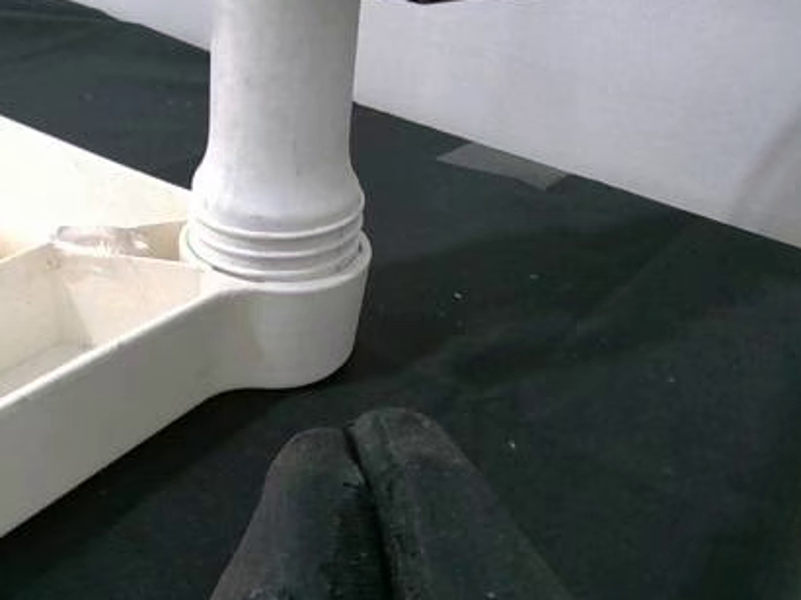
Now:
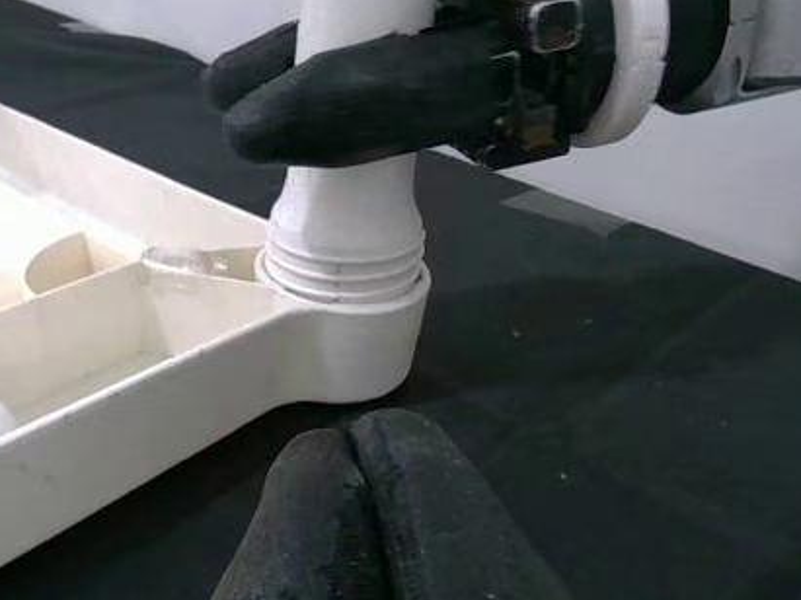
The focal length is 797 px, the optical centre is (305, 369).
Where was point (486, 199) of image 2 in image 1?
[422, 156]
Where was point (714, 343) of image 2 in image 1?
[657, 296]
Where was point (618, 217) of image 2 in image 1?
[556, 168]
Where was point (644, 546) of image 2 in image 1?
[601, 515]
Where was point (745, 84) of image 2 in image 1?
moved
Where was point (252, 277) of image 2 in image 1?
[176, 256]
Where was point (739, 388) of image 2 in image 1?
[685, 341]
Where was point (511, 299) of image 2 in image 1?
[451, 259]
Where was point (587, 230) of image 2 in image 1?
[524, 183]
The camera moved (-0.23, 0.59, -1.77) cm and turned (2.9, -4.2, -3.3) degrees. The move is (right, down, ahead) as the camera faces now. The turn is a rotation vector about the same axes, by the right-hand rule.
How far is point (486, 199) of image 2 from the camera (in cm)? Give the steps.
In image 1: (422, 156)
Lens distortion: small
Corrected for the turn = (422, 156) rotated by (-2.9, 4.2, 3.3) degrees = (492, 205)
Parallax in x = 492 - 486 = 6 px, too small to triangulate
Estimated depth ≈ 45.5 cm
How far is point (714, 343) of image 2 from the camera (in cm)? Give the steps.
In image 1: (657, 296)
Lens distortion: small
Corrected for the turn = (657, 296) rotated by (-2.9, 4.2, 3.3) degrees = (731, 357)
Parallax in x = 731 - 714 = 17 px
Pixels from centre = 731 - 305 = 426 px
Depth = (focal length * move right - pixels from centre * move ahead) / parallax = (797 * (-0.23) - 426 * (-1.77)) / 17 = (-183.31 - (-754.02)) / 17 = 570.71 / 17 = 33.6 cm
